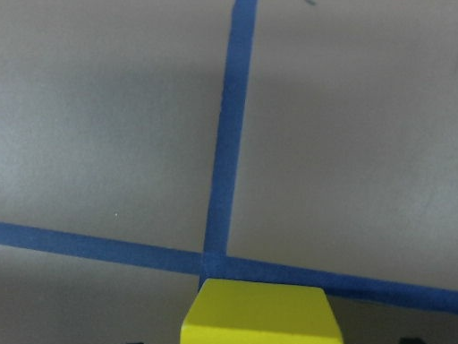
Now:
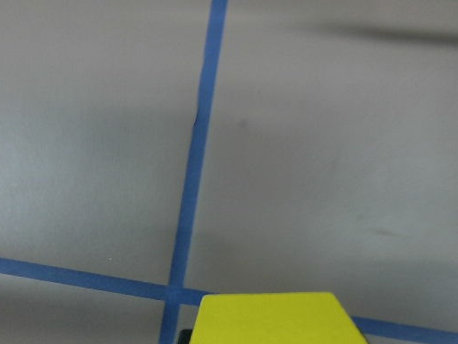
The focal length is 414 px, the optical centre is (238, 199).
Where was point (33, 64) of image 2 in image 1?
out of view
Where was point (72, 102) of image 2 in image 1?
out of view
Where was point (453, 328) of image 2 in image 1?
out of view
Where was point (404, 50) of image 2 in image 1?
out of view
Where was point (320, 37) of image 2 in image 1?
out of view
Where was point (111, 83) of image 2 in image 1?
out of view
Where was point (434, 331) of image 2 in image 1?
out of view
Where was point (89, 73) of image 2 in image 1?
out of view
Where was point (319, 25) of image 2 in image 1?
out of view
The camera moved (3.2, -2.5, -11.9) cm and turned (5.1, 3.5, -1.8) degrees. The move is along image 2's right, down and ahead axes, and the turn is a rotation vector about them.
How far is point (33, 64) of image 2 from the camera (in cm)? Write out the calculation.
Same point in image 1: out of view, so can't triangulate
Depth ≈ 29.1 cm
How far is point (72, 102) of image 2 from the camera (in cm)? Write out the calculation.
Same point in image 1: out of view, so can't triangulate
Depth ≈ 29.1 cm
